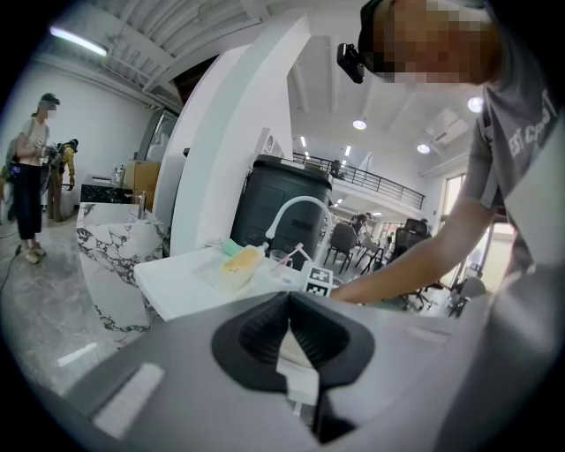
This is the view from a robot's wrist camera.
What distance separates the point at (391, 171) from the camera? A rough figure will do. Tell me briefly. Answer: The camera is 4805 mm from the point at (391, 171).
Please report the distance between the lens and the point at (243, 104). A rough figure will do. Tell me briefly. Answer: The point at (243, 104) sits about 456 mm away.
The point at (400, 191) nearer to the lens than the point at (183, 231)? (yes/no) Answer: No
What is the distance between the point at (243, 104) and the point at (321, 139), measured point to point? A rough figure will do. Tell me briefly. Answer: Just about 6169 mm.
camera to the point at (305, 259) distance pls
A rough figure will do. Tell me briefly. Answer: Its depth is about 791 mm.
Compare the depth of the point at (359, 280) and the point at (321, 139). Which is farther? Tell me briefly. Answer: The point at (321, 139) is the farther one.
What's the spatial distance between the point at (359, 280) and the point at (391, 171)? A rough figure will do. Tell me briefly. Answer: Roughly 6937 mm.
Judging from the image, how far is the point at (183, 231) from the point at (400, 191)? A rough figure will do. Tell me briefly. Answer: Close to 7314 mm.
